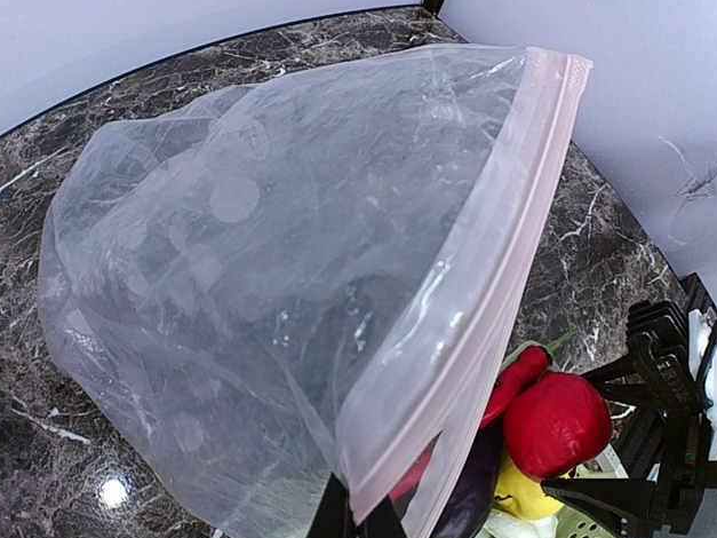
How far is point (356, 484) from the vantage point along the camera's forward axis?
0.076 meters

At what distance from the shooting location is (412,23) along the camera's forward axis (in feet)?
1.941

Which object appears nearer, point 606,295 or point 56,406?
point 56,406

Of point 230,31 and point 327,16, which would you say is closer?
point 230,31

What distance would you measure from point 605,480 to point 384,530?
18.2 cm

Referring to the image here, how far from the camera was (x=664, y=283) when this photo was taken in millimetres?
481

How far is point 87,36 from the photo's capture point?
337 mm

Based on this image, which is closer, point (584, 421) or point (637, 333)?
point (637, 333)

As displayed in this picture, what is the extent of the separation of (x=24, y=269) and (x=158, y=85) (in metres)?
0.269

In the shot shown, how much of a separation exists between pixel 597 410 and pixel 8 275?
0.497m

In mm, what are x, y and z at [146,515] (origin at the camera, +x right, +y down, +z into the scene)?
(-161, 189, 229)

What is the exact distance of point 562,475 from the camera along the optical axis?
0.204 metres

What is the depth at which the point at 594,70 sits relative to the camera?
1.678 ft

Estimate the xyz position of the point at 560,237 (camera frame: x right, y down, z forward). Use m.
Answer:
(0.255, -0.040, 0.449)

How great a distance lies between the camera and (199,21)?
0.434 meters

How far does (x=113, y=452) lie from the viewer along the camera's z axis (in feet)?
0.795

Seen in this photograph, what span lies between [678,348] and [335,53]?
530mm
